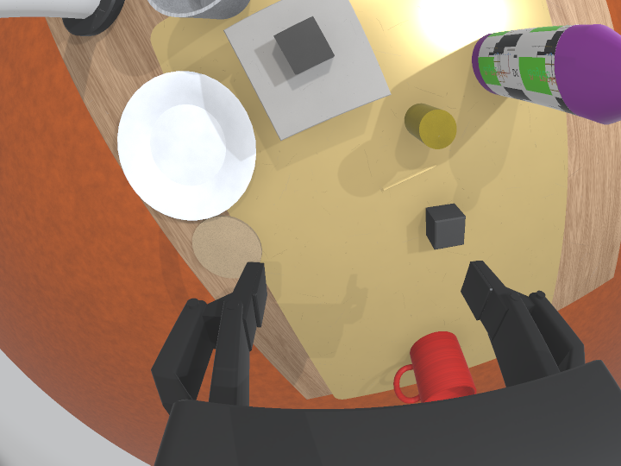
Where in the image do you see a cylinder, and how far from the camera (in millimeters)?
[430,125], 237 millimeters

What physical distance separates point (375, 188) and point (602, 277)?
0.500m

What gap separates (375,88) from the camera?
0.211 meters

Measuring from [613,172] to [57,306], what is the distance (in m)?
2.554

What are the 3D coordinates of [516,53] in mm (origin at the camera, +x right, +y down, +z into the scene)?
(163, -141, 172)

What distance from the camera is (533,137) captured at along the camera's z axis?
279mm

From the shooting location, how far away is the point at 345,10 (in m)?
0.182

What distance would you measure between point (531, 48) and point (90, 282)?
1885mm

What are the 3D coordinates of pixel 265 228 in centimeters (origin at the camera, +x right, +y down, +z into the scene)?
(-5.3, -0.6, 35.2)

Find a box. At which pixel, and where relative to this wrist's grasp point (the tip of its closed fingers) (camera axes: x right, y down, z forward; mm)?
(317, 83), offset (-22, -135, 76)

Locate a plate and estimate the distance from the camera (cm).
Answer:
(186, 145), 30.0 cm

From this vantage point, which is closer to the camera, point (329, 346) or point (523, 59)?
point (523, 59)

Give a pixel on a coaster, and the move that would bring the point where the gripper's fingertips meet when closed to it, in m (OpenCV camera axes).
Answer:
[226,245], offset (-0.131, -0.006, 0.226)

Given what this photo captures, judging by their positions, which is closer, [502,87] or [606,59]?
[606,59]

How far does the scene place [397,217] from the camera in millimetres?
339

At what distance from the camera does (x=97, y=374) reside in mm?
1899

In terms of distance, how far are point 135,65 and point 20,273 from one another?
218.8 centimetres

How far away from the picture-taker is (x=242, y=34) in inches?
7.58

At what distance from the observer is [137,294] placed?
4.504 feet

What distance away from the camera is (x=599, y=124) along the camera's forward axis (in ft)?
0.840

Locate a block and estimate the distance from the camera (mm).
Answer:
(304, 45), 182 mm

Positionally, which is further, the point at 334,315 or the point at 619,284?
the point at 619,284

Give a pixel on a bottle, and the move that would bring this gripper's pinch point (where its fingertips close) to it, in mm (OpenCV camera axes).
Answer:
(555, 68), offset (134, -130, -2)
